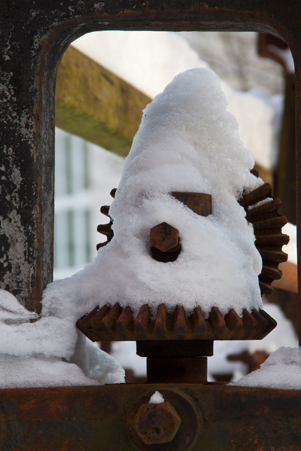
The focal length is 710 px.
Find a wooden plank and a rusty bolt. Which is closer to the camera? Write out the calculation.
Wooden plank: pixel (97, 102), depth ~ 143.3 cm
Rusty bolt: pixel (156, 423), depth ~ 72.5 cm
Compare the depths: 72.5 < 143.3
Answer: rusty bolt
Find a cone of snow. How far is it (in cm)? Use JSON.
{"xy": [146, 201], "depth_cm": 79.0}
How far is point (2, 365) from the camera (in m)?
0.772
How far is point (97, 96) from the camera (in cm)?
143.2
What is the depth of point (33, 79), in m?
0.792
